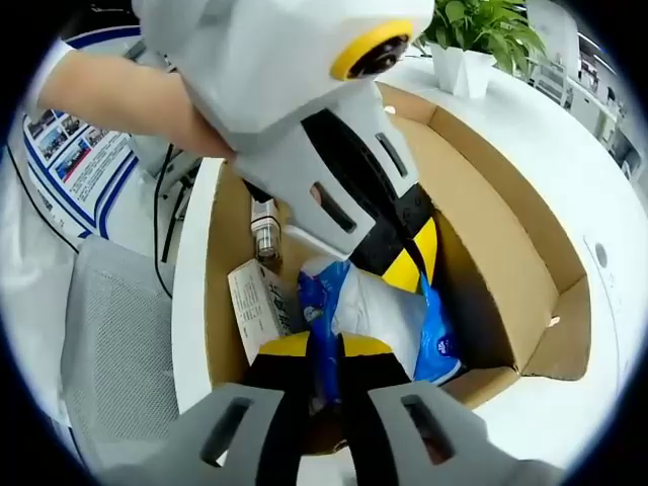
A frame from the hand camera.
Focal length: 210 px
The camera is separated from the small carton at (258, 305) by 0.134 metres.
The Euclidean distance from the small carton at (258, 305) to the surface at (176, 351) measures 0.190 metres.
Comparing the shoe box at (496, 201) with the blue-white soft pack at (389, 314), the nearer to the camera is the blue-white soft pack.
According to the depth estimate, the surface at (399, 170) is 0.105 metres from the camera.
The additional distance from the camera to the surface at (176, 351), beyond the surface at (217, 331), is 0.082 metres.
